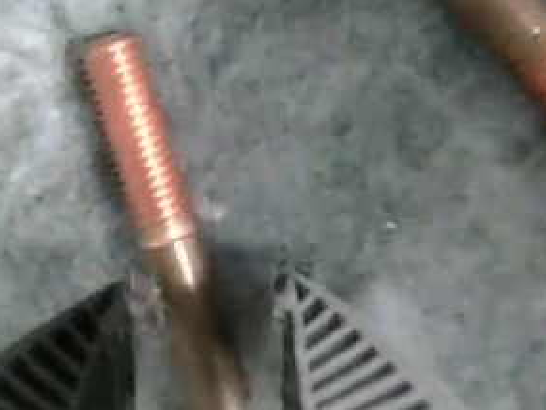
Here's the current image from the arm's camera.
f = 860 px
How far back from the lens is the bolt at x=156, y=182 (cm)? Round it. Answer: About 13 cm from the camera.
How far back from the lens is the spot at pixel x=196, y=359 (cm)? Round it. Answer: About 13 cm from the camera.
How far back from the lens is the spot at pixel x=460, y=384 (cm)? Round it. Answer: About 14 cm from the camera.
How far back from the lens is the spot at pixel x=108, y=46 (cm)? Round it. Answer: About 12 cm from the camera.
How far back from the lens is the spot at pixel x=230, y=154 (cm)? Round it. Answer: About 13 cm from the camera.
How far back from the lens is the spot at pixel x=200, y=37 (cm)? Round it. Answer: About 13 cm from the camera.
